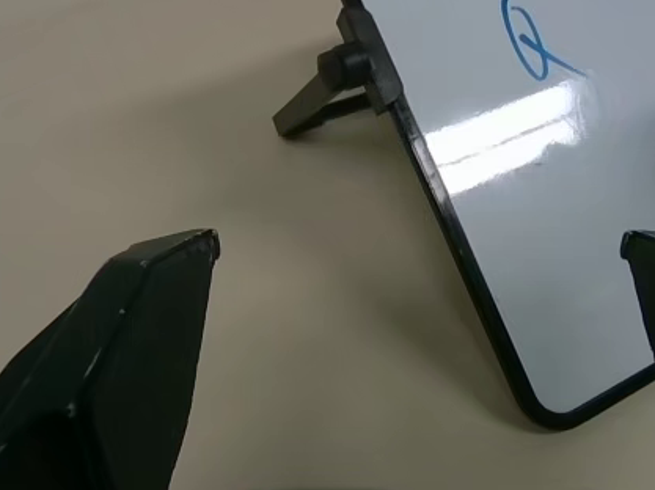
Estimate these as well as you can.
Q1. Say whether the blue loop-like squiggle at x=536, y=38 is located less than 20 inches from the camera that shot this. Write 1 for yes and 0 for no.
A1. 1

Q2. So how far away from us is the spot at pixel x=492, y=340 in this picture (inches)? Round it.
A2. approximately 7 inches

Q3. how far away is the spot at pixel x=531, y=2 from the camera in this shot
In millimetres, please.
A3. approximately 197 millimetres

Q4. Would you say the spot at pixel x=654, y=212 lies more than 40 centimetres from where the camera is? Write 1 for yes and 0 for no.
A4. 0

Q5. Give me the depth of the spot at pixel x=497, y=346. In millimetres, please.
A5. approximately 179 millimetres

